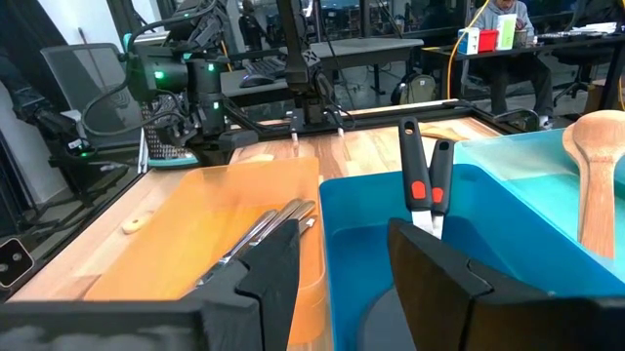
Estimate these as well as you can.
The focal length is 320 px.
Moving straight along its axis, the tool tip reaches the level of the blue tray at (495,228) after 19 cm.
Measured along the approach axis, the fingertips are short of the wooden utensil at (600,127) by 26 cm.
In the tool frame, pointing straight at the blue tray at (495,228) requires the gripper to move down.
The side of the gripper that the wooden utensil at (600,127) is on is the right.
